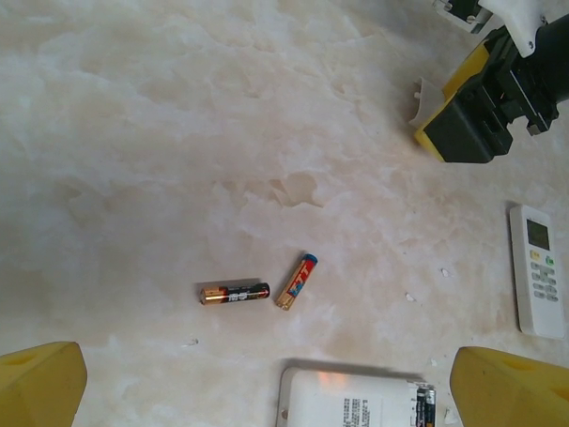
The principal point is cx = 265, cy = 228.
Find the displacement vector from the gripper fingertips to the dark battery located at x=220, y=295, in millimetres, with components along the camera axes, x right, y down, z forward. (-27, 5, 124)
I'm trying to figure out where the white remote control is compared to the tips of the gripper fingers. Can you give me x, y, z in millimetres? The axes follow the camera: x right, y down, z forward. (266, 17, 262)
